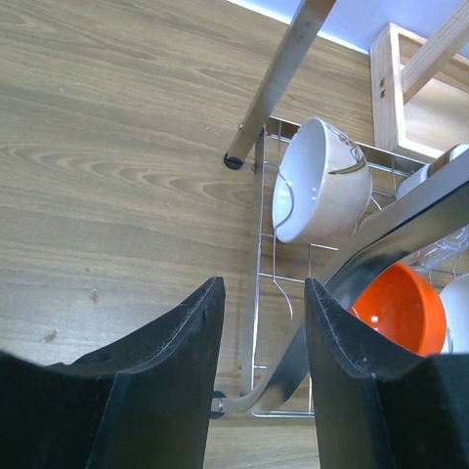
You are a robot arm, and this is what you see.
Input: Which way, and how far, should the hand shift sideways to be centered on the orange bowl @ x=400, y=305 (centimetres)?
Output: Right 11.4cm.
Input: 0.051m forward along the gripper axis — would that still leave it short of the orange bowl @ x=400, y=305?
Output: Yep.
